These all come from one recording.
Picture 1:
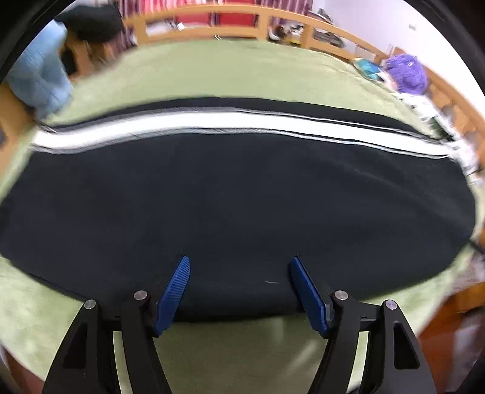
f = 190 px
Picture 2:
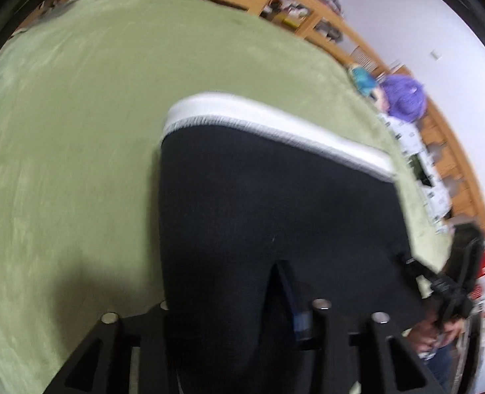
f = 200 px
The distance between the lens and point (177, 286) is 9.8 cm.
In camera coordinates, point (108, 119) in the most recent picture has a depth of 16.5 cm.
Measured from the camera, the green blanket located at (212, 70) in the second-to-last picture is 32.3 cm away.
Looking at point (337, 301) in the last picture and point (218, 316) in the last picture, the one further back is point (337, 301) in the last picture.
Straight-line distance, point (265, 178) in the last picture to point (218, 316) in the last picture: 10.4 cm.
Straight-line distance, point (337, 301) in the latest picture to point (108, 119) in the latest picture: 27.6 cm.
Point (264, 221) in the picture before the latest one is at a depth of 12.3 cm.
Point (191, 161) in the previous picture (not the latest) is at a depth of 14.5 cm.
